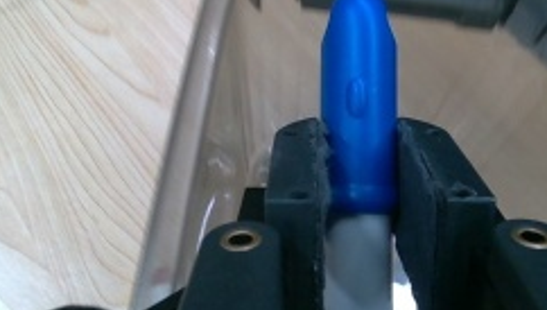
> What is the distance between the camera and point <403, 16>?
216 millimeters
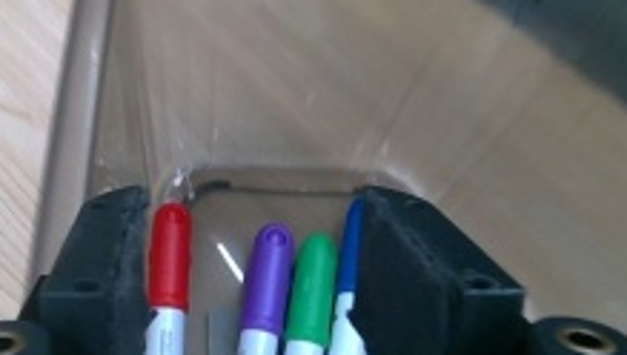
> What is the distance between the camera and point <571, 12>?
212 millimeters
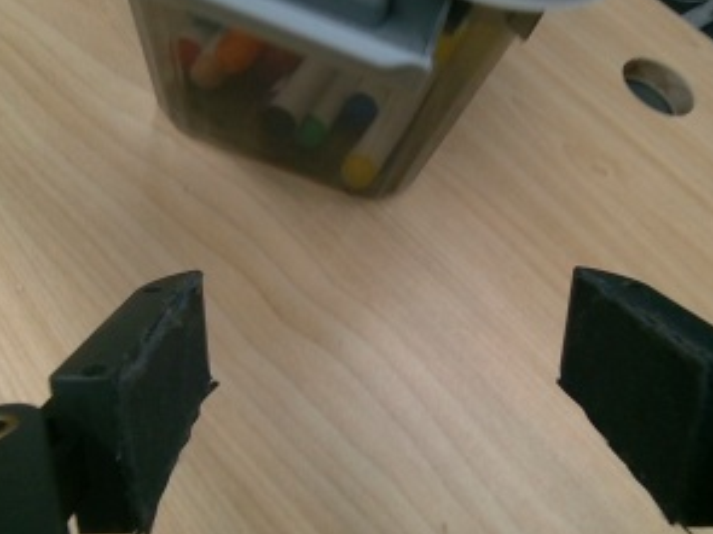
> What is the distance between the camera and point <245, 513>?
172 millimeters
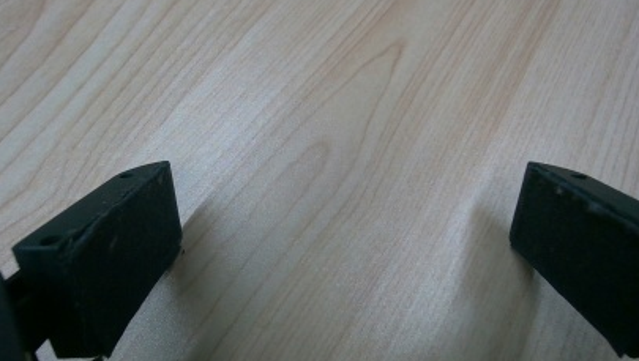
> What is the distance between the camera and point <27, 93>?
114 millimeters
